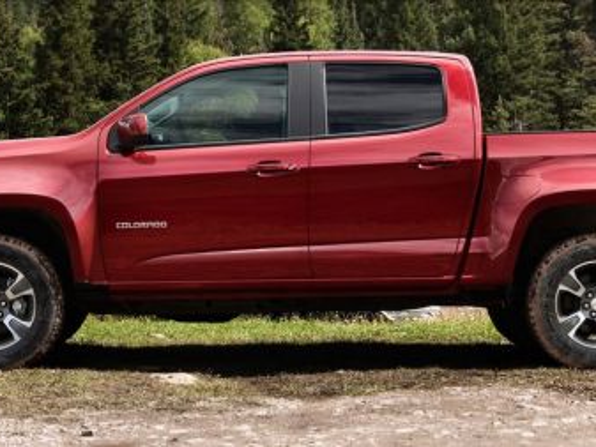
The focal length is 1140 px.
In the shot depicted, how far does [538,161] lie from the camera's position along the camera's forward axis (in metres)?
6.88

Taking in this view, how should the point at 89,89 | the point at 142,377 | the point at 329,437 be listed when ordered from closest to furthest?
the point at 329,437
the point at 142,377
the point at 89,89

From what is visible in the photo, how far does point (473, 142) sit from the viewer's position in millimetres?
6950

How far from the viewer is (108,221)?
6.96 m

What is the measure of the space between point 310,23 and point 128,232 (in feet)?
228

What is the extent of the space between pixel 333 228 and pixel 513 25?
64782mm

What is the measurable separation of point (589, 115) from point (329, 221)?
56.0 m

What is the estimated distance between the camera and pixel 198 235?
690 cm

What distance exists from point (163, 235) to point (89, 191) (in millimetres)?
528

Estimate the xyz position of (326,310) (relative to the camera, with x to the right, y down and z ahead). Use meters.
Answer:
(0.18, 0.54, 7.15)

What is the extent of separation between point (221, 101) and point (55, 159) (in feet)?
3.55

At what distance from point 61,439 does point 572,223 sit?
361 cm

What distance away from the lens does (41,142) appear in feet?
23.3

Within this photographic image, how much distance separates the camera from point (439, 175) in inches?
272

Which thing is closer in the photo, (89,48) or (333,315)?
(333,315)

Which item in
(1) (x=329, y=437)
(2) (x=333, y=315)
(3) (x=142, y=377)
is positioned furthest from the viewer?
(2) (x=333, y=315)

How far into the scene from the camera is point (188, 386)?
6484 millimetres

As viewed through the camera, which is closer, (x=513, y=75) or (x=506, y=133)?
(x=506, y=133)

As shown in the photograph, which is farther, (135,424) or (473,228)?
(473,228)

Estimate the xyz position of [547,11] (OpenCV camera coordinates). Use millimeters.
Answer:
(16216, -13801, 74450)

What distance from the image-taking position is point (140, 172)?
6.93 m

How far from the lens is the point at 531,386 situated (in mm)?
6313

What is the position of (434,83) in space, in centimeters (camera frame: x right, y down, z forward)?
(85, -88, 718)
